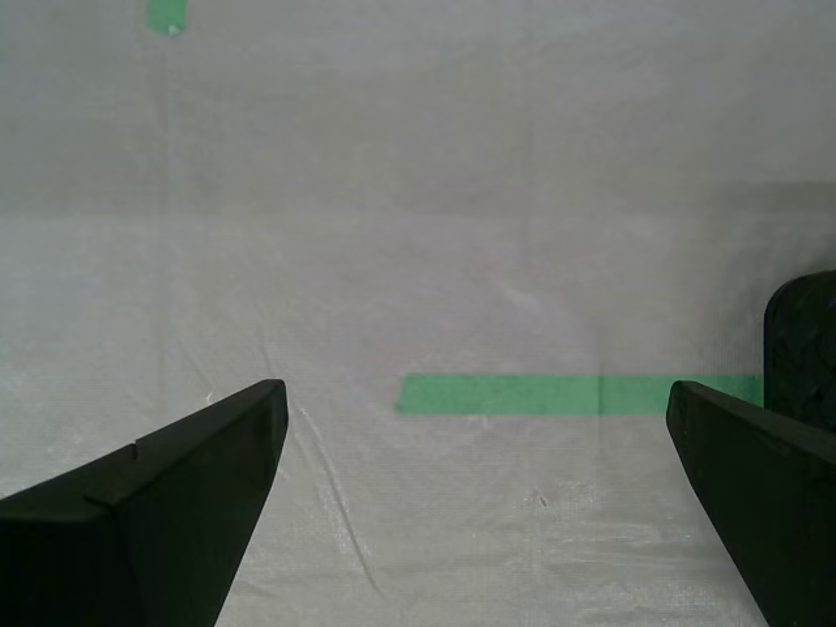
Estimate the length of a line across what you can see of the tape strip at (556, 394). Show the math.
Actual size ≈ 17.3 cm
Endpoints: (401, 394), (762, 394)
Size in the image = 762 − 401 = 361 px
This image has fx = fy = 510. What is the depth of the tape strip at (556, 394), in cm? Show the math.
Depth = focal length × actual size ÷ size in the image = 510 × 17.3 ÷ 361 = 24.4 cm
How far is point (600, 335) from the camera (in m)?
0.242
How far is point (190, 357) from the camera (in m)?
0.241
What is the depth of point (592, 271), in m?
0.242
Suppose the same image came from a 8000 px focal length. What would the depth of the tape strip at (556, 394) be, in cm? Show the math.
Depth = focal length × actual size ÷ size in the image = 8000 × 17.3 ÷ 361 = 383.4 cm
